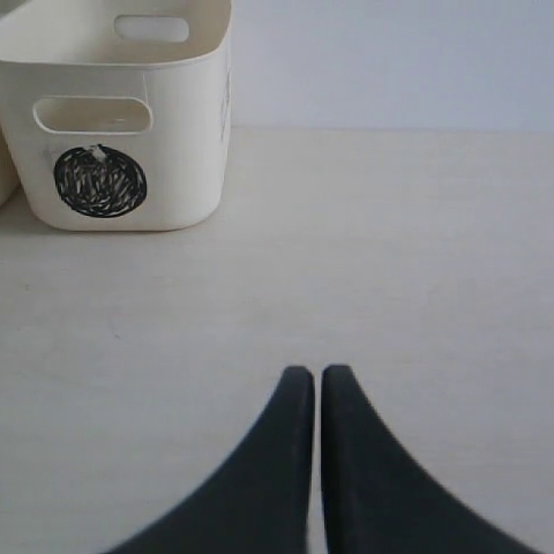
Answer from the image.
- gripper tip distance to the circle bin @ (109, 89): 342 millimeters
